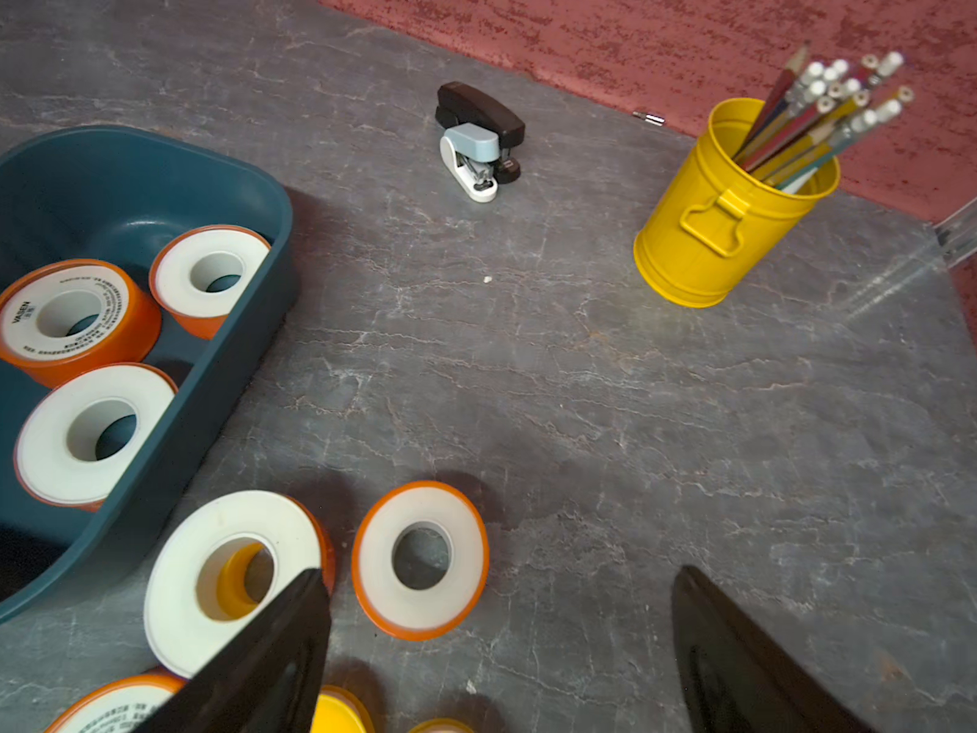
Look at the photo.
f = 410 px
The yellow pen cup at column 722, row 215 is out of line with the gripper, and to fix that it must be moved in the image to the left.
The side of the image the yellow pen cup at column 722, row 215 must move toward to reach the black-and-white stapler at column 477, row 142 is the left.
